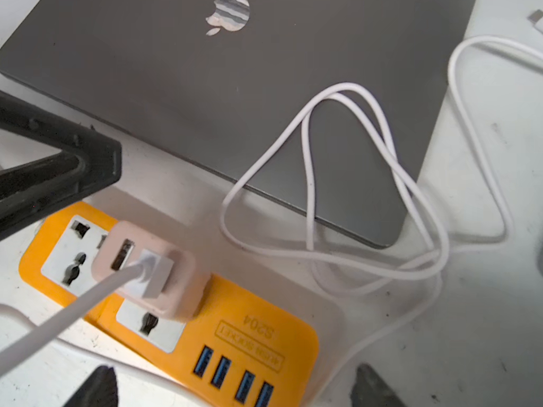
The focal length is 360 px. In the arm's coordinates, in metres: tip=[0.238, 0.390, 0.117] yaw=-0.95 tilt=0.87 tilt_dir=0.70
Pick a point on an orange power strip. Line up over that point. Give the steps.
Orange power strip: at (241, 353)
Spot straight below the gripper: (243, 367)
Error right in the image ≈ -0.002 m
Error up in the image ≈ 0.005 m
Image right, in the arm's axes = (cos(yaw), sin(yaw)) = (cos(-0.95), sin(-0.95)) = (0.582, -0.813)
Image up, in the arm's axes = (-sin(yaw), cos(yaw)) = (0.813, 0.582)
Move = error right × image right + error up × image up = -0.002 × (0.582, -0.813) + 0.005 × (0.813, 0.582) = (0.003, 0.005) m
New position = tip + move = (0.238, 0.390) + (0.003, 0.005) = (0.241, 0.395) m
Distance to move = √(0.003² + 0.005²) = 0.006 m
Lined up before moving (within 0.02 m)? 0.006 < 0.02, so yes
